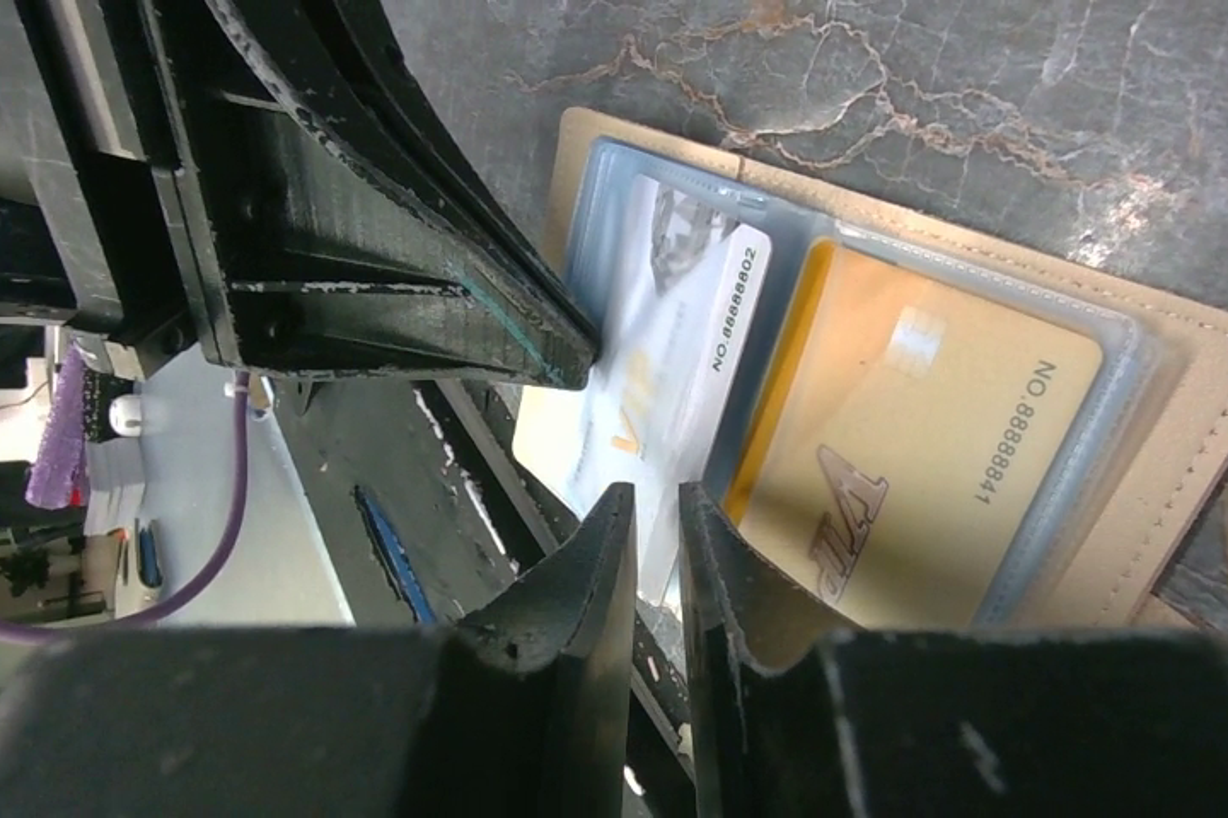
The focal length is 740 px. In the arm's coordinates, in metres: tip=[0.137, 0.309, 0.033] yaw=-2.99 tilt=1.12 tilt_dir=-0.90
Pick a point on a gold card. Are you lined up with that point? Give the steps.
Gold card: at (925, 391)
Going straight down, the gripper lands at: (734, 488)
Error right in the picture: about 0.051 m
Error up in the picture: about 0.021 m
Picture right, in the arm's axes = (cos(yaw), sin(yaw)) = (cos(-2.99), sin(-2.99)) = (-0.989, -0.151)
Picture up, in the arm's axes = (-sin(yaw), cos(yaw)) = (0.151, -0.989)
Move = error right * picture right + error up * picture up = 0.051 * (-0.989, -0.151) + 0.021 * (0.151, -0.989) = (-0.047, -0.028) m
Goal = tip + move = (0.137, 0.309) + (-0.047, -0.028) = (0.090, 0.281) m
Length of the move = sqrt((-0.047)^2 + (-0.028)^2) = 0.055 m
Lined up (within 0.02 m)? 0.055 >= 0.02, so no
